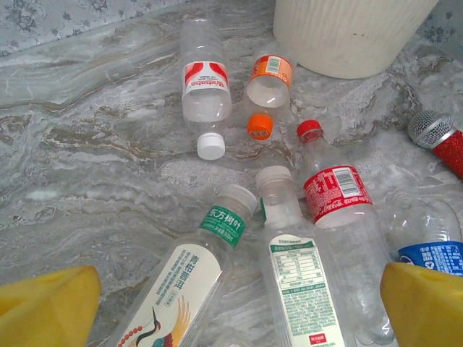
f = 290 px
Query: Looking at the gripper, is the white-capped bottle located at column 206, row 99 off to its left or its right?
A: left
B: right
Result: A: left
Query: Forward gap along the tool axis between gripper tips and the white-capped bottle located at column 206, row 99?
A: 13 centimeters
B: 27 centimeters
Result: B: 27 centimeters
